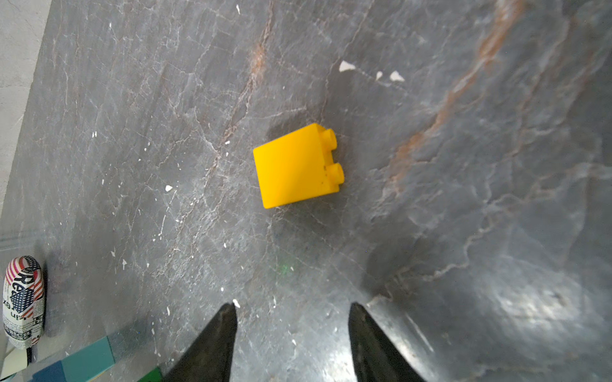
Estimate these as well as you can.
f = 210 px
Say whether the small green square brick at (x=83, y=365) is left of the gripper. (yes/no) yes
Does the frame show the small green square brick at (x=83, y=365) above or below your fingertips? The small green square brick at (x=83, y=365) appears below the fingertips in the frame.
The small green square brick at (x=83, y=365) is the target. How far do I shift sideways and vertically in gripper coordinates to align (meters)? It's 0.226 m to the left and 0.170 m down.
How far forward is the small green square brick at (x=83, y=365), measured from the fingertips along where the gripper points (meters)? Roughly 0.062 m ahead of the tips.
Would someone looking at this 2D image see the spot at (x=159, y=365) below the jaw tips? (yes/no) Yes.
